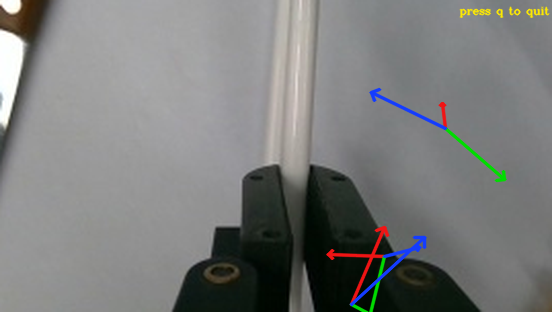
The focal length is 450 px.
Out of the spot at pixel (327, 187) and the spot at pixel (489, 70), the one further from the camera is the spot at pixel (489, 70).
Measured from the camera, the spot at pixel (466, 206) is 13.2cm away.
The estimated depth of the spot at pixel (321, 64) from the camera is 13.7cm.
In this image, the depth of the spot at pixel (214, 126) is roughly 13.7cm.
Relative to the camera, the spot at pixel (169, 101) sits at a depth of 13.8cm.
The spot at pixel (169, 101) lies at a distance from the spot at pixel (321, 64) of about 4.8cm.
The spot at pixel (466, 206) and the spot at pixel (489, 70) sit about 4.0cm from each other.
